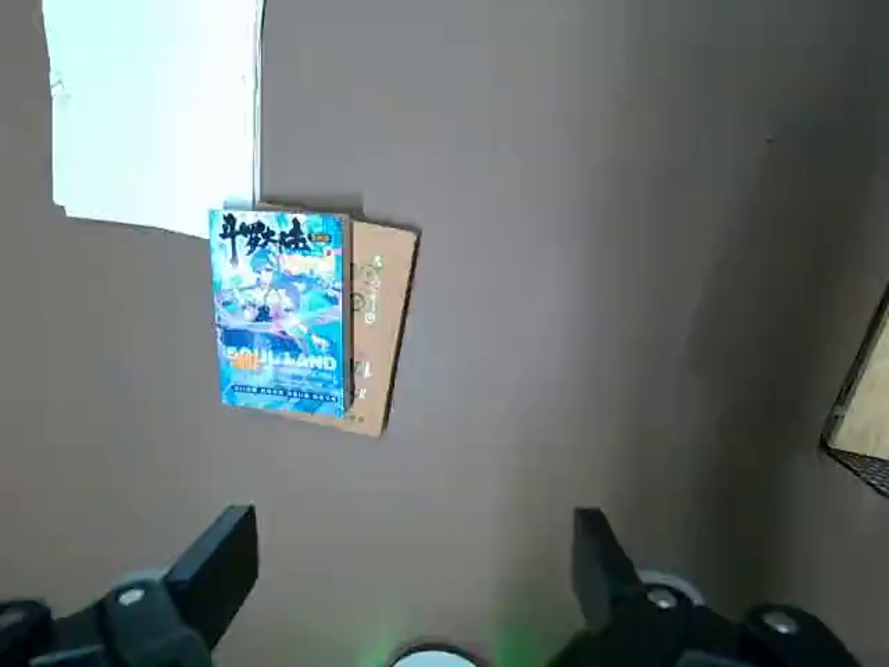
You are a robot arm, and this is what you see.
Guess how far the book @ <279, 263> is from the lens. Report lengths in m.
Around 0.543 m
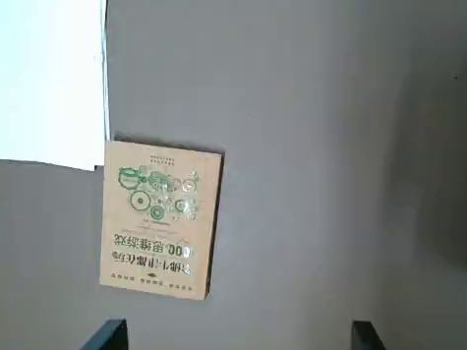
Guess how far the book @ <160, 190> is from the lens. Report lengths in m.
Around 0.567 m
